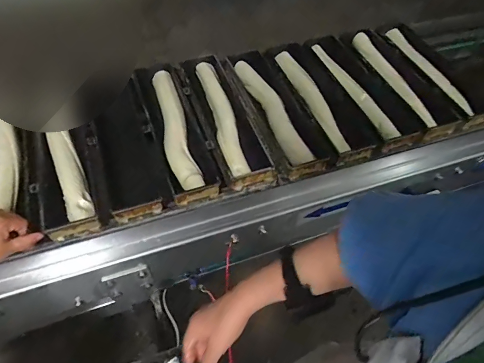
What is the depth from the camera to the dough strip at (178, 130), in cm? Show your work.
Edges: (156, 72), (191, 189)
Actual size parallel to the image plane ≈ 26.7 cm
Apparent size = √((191 - 156)² + (189 - 72)²) = 122 px
Focal length ≈ 370 px
Distance = focal length × actual size / apparent size = 370 × 26.7 / 122 = 81.0 cm
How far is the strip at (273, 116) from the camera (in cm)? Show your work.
Edges: (242, 60), (305, 162)
Actual size parallel to the image plane ≈ 27.9 cm
Apparent size = √((305 - 242)² + (162 - 60)²) = 120 px
Distance = focal length × actual size / apparent size = 370 × 27.9 / 120 = 86.0 cm
